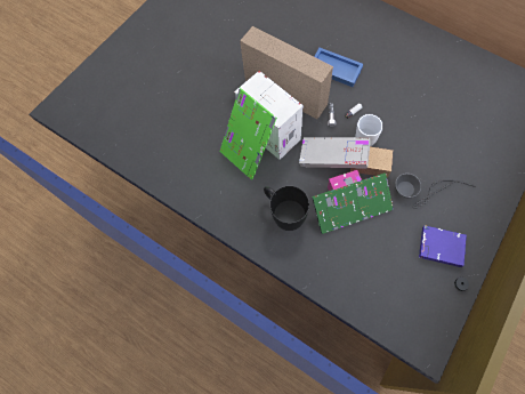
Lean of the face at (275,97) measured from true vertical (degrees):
90
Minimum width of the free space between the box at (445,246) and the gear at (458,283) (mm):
23
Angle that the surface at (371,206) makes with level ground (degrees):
40
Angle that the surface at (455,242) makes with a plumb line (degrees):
90
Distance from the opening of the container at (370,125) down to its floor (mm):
62
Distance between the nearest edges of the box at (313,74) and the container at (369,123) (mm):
102
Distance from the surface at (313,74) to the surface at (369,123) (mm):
208
